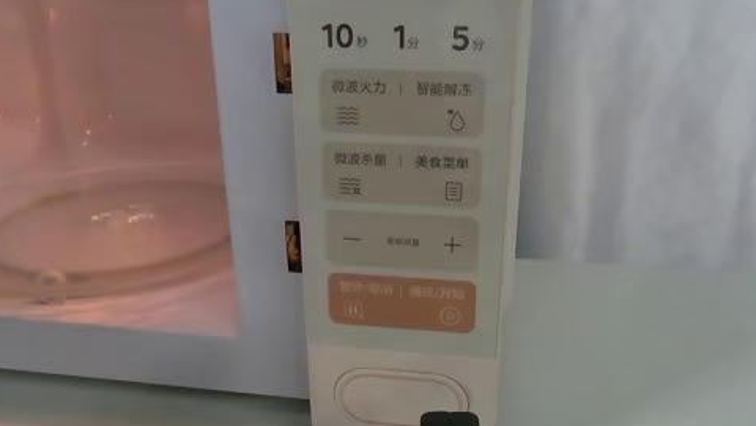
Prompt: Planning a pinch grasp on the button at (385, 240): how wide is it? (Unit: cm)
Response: Width-wise, the button at (385, 240) comes in at 2.2 centimetres.

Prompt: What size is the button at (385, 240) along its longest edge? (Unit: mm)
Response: The span of the button at (385, 240) along its longest direction is 58 millimetres.

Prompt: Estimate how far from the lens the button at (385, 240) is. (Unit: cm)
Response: The distance from the camera to the button at (385, 240) is 24.2 centimetres.

